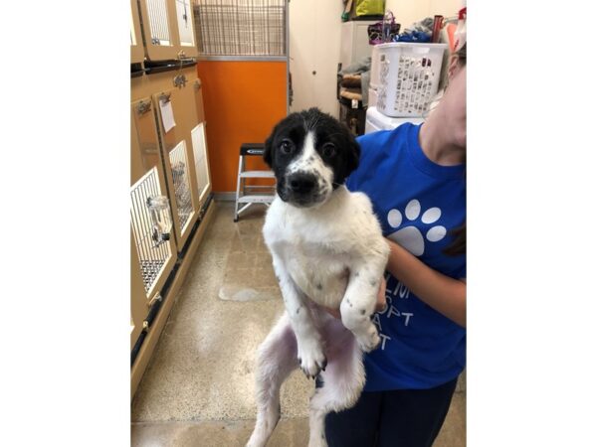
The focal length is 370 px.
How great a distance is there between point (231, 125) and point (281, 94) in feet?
1.98

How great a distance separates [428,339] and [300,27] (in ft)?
16.9

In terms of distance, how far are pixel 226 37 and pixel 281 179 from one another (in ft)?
10.8

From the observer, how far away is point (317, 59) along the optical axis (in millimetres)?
5305

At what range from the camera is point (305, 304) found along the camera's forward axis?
3.68 feet

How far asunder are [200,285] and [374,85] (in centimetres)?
219

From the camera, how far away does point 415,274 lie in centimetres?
92

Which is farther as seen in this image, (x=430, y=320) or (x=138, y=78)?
(x=138, y=78)

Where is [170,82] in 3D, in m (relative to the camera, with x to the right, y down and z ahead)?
(-0.88, -0.97, 2.54)

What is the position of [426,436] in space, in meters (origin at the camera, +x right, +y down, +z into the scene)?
(0.38, 0.64, 1.11)

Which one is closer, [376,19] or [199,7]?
[199,7]

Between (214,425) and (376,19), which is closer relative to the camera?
(214,425)

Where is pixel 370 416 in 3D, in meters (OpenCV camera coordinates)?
(0.22, 0.59, 1.12)

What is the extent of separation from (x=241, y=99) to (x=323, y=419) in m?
3.25

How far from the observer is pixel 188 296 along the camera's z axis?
2.62 m

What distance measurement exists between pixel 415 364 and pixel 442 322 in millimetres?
134

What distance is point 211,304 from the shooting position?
255cm

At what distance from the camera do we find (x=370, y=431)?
114 cm

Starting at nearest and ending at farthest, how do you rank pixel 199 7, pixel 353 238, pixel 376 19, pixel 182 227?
pixel 353 238
pixel 182 227
pixel 199 7
pixel 376 19

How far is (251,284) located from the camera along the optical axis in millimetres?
2754

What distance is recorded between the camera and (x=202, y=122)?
140 inches

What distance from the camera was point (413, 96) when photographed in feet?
7.37

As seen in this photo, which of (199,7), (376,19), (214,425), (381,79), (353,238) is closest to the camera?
(353,238)
